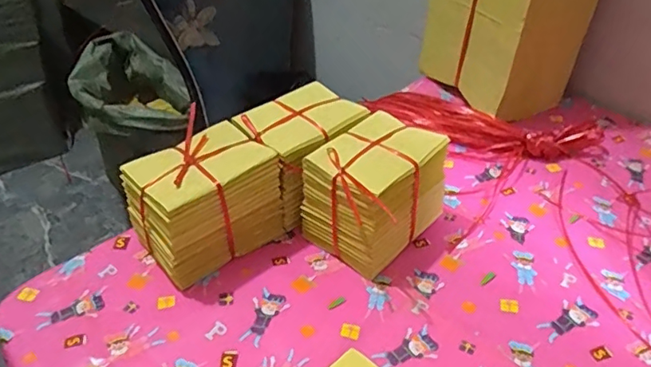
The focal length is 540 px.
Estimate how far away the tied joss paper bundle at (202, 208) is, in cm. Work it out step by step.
Endpoints: (133, 229), (275, 151)
Physical span: about 21.1 cm
Span in pixels = sqrt((275 - 133)^2 + (229 - 151)^2) = 162 px
Depth = focal length * physical span / span in pixels = 540 * 21.1 / 162 = 70.3 cm
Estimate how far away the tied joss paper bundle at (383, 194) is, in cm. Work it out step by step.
Endpoints: (372, 112), (372, 279)
Physical span: about 22.1 cm
Span in pixels = 279 - 112 = 167 px
Depth = focal length * physical span / span in pixels = 540 * 22.1 / 167 = 71.5 cm
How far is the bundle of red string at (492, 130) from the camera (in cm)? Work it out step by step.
Endpoints: (362, 103), (601, 141)
Physical span: about 41.9 cm
Span in pixels = sqrt((601 - 362)^2 + (141 - 103)^2) = 242 px
Depth = focal length * physical span / span in pixels = 540 * 41.9 / 242 = 93.5 cm
